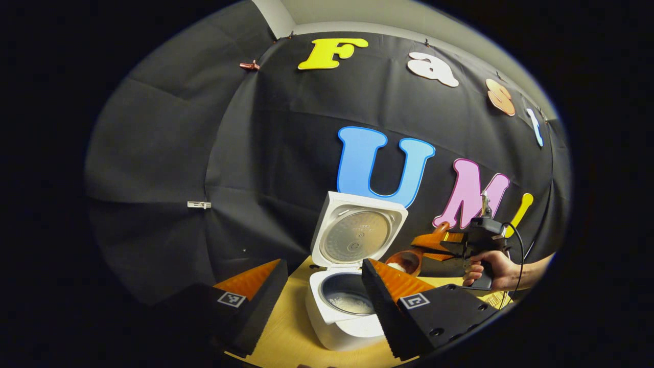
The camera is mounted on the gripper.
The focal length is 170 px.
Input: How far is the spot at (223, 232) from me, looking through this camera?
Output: 587 mm
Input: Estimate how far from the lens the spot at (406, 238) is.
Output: 561 mm
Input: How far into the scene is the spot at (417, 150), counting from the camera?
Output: 477 mm
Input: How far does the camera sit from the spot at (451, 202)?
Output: 479 mm
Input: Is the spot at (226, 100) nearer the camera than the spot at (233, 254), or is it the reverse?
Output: the spot at (226, 100)
